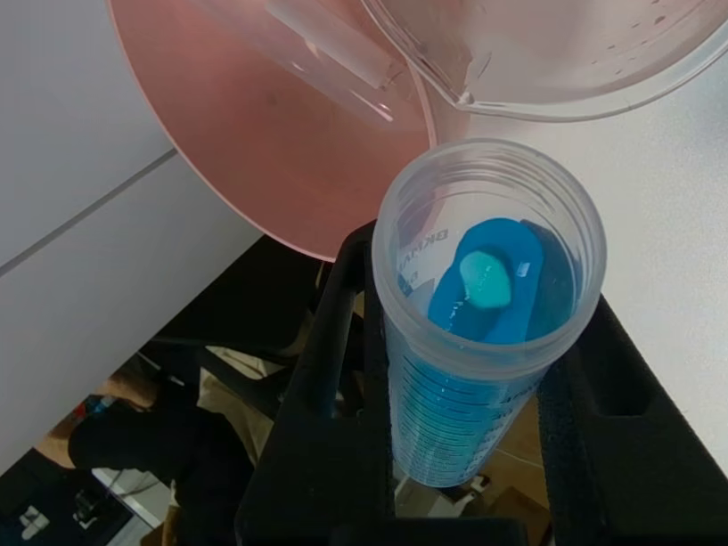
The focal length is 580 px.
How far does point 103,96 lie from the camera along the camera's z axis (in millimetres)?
339

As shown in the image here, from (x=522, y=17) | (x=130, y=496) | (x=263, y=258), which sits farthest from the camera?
(x=130, y=496)

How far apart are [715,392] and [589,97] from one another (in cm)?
23.7

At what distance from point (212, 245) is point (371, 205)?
0.462 m

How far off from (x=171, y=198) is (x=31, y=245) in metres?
0.133

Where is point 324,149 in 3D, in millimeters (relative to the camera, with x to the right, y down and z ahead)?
(-18, -60, 278)

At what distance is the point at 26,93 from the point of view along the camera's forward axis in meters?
0.296

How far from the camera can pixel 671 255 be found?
0.781 feet

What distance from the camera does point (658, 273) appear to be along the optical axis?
0.815 ft

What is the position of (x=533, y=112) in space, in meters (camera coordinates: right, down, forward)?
(0.033, -0.031, 0.108)

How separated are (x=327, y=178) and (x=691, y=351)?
0.194m

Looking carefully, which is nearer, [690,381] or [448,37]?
[448,37]

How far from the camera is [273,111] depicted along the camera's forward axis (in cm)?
27.8

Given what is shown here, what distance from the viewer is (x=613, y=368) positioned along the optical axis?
8.6 centimetres

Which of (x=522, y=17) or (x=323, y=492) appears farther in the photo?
(x=522, y=17)

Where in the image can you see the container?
(557, 94)

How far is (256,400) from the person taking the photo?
39.34 inches

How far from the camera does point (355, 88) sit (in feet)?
0.742

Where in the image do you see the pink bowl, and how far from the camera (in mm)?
(234, 129), 272 mm
